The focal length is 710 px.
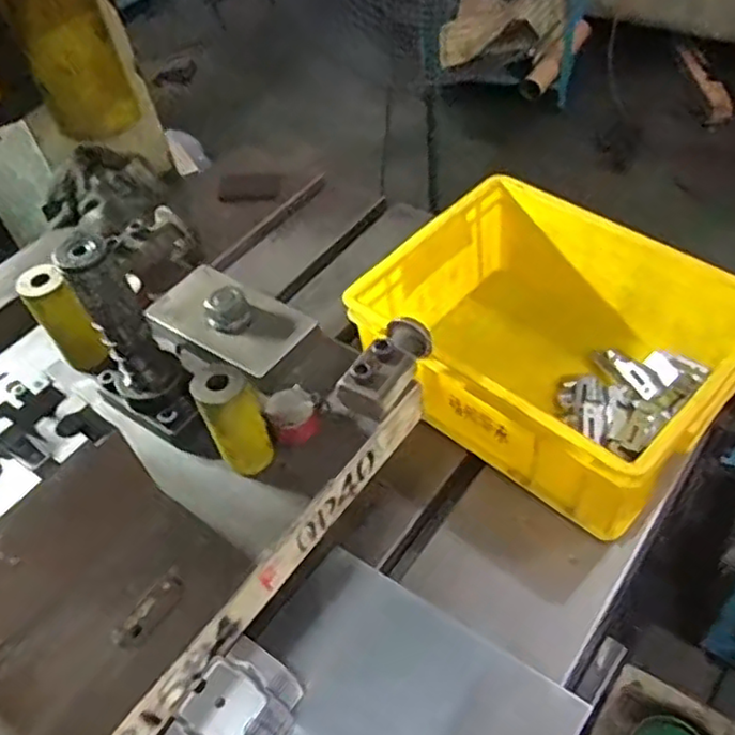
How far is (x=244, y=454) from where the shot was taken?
22.15 inches

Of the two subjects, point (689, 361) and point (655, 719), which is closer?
point (655, 719)

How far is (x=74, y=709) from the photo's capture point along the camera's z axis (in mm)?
477

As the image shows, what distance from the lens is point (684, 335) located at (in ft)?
2.460

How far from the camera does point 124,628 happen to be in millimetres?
517

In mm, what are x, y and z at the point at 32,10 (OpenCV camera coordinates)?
(-139, -148, 316)

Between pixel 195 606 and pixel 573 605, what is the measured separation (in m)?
0.339

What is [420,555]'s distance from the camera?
0.665 metres

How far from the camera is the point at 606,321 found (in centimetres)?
80.9

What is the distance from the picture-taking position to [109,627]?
0.518 metres

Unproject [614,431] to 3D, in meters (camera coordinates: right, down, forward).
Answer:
(0.252, 0.065, 0.703)

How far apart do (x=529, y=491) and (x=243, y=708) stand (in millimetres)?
331

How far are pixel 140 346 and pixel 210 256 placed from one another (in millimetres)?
494

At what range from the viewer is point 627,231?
0.732m

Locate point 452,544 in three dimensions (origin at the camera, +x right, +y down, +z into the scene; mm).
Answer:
(81, 168, 662)

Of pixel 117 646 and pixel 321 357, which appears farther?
pixel 321 357

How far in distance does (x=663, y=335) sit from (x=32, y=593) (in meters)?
0.653

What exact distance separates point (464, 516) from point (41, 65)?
501 mm

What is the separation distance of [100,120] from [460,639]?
48.0 cm

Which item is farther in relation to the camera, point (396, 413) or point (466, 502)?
point (466, 502)

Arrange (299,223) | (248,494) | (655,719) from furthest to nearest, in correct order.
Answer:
(299,223), (655,719), (248,494)

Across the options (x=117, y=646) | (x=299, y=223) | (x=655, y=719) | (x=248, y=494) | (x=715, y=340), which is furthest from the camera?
(x=299, y=223)

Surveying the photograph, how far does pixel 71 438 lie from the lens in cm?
50.5
